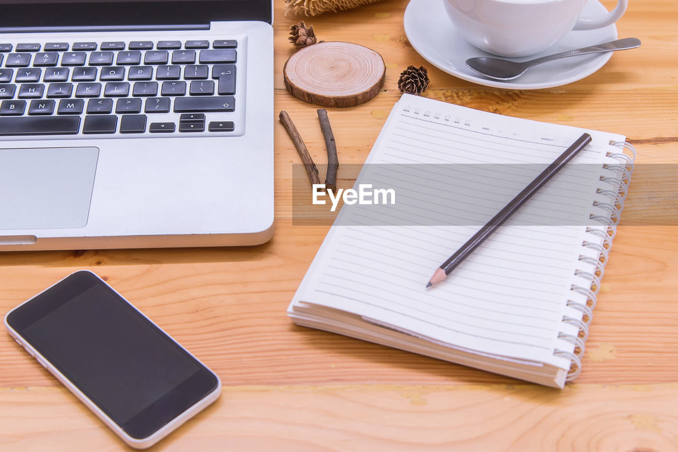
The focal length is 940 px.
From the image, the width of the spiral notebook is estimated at 6.2 in.
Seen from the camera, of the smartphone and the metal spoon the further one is the metal spoon.
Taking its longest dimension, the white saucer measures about 5.6 in.
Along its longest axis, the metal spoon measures 4.6 in.
